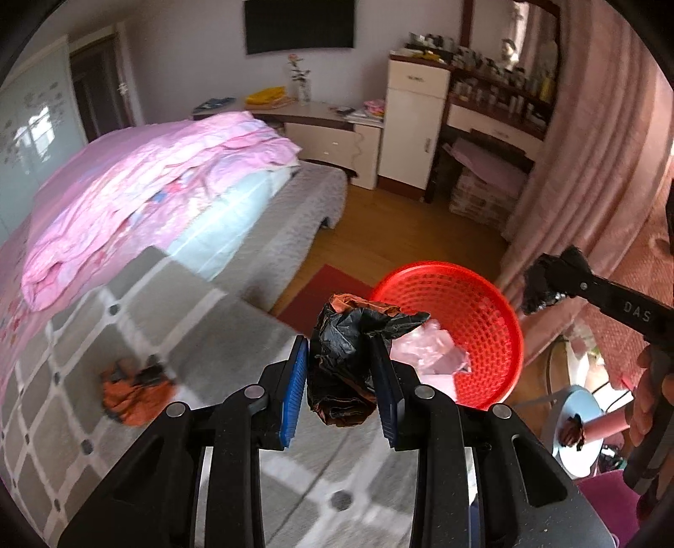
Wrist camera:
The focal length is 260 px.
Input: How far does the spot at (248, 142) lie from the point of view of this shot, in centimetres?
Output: 80.9 centimetres
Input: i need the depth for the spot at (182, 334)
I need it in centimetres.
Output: 21.0 centimetres
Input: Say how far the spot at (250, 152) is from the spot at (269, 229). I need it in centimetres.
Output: 27.7 centimetres
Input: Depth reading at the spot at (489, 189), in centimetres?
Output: 112.9 centimetres
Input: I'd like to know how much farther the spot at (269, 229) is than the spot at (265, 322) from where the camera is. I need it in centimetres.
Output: 57.6 centimetres
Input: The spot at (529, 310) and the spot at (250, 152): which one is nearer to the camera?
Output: the spot at (529, 310)
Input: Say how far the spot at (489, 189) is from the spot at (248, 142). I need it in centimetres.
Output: 116.5 centimetres
